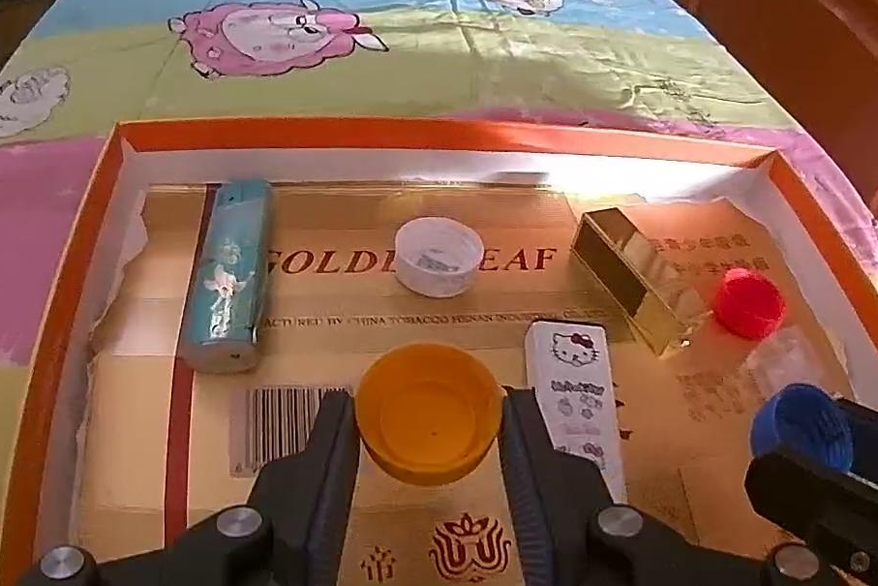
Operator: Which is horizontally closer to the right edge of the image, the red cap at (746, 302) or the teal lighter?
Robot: the red cap
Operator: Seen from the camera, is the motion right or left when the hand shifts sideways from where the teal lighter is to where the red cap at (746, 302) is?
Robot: right
